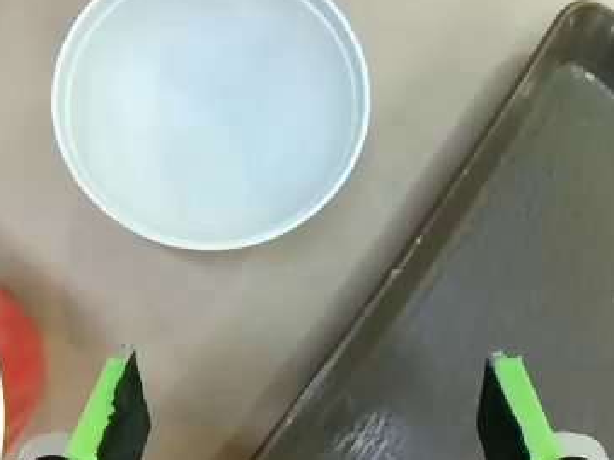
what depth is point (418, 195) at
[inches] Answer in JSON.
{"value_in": 10.5}
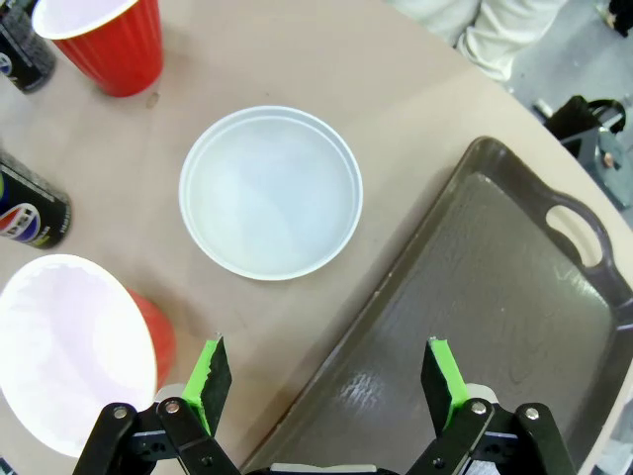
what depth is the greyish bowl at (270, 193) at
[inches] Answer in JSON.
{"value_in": 10.2}
